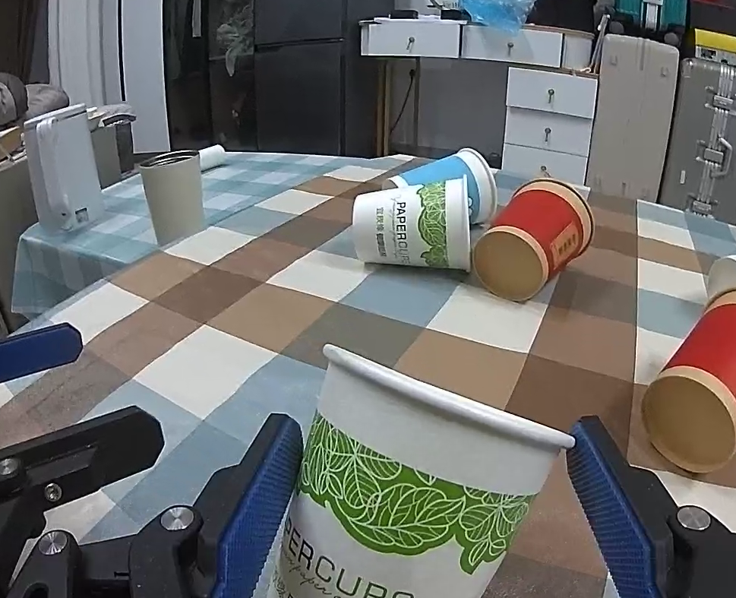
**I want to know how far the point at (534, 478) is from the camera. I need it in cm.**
I'd estimate 8.1 cm.

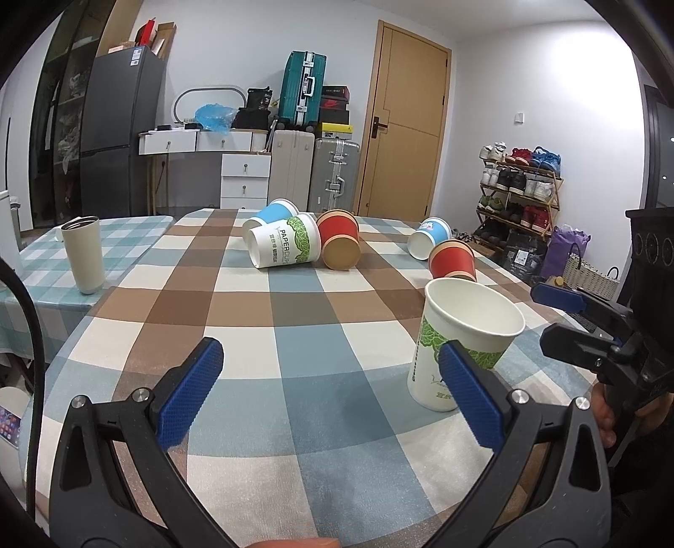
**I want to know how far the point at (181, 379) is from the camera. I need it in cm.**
I'd estimate 7.3 cm.

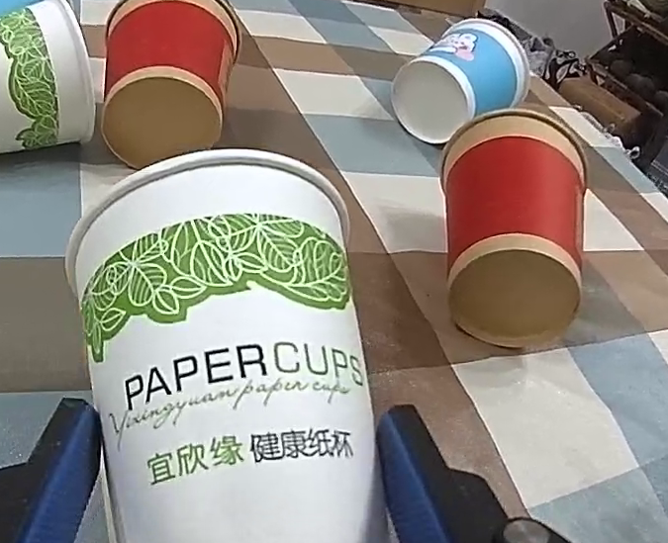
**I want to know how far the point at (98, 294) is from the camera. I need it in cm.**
I'd estimate 12.2 cm.

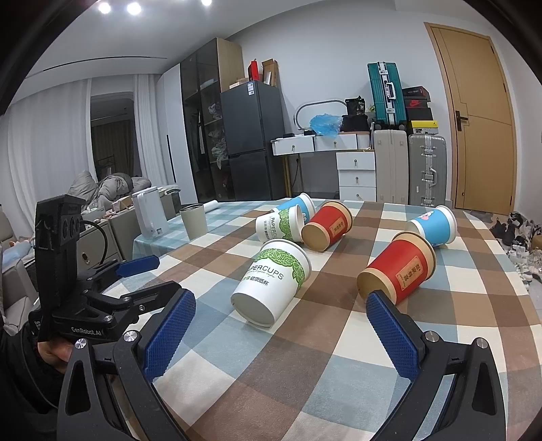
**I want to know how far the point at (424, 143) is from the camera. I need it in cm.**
I'd estimate 122.6 cm.

